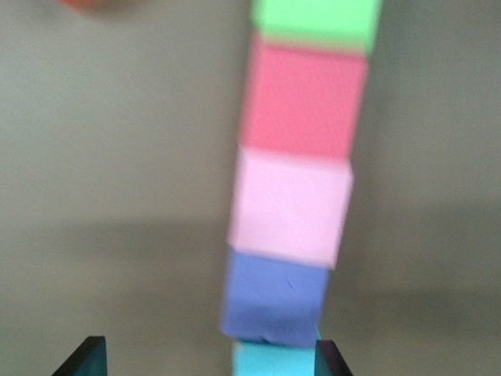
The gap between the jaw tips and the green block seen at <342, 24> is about 0.165 m.
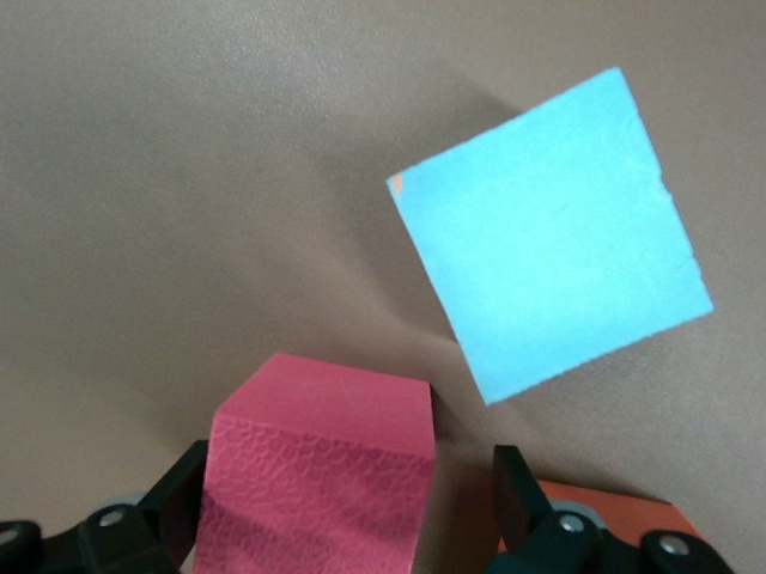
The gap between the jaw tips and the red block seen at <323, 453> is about 0.048 m.
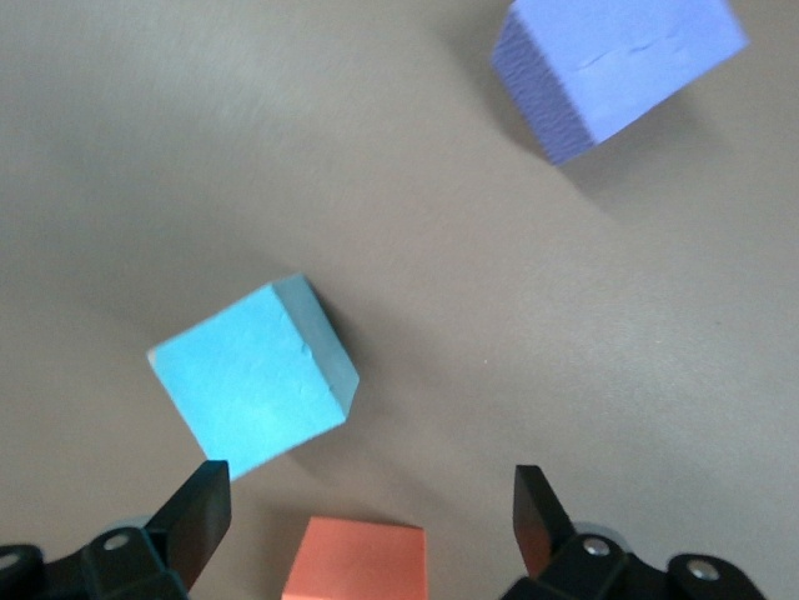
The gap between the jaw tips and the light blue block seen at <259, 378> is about 0.063 m.
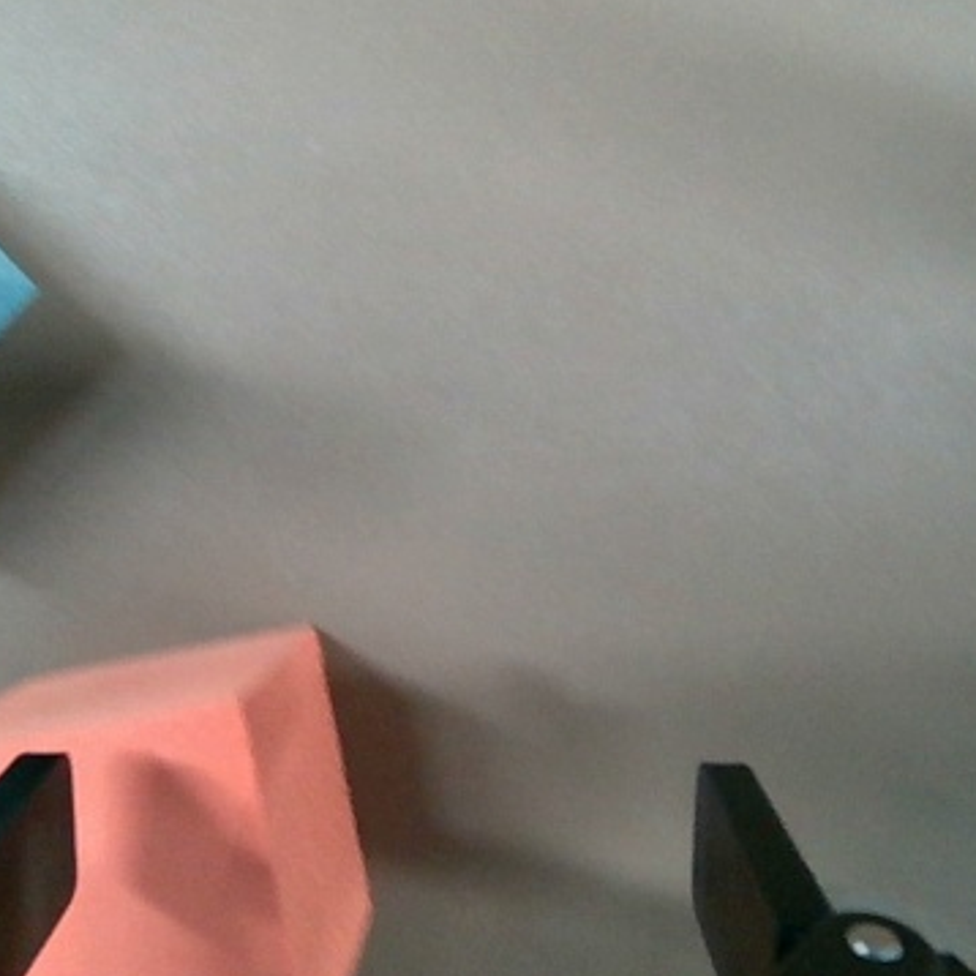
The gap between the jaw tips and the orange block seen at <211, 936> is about 0.031 m.
